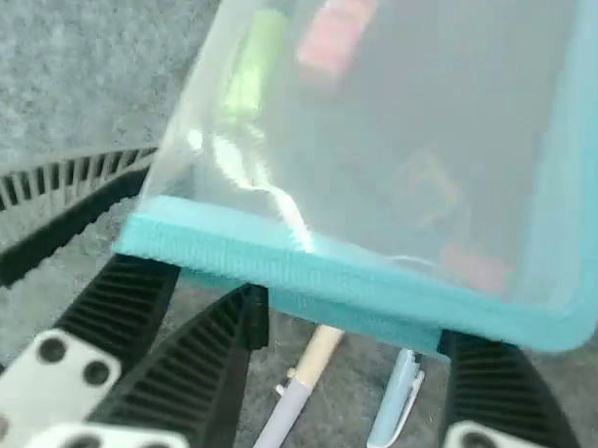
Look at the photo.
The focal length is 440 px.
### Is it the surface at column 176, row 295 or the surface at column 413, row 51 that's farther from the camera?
The surface at column 176, row 295

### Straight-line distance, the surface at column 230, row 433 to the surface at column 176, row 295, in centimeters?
15 cm

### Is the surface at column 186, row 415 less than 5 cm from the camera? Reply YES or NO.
NO

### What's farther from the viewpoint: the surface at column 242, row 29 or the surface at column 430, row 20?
The surface at column 242, row 29

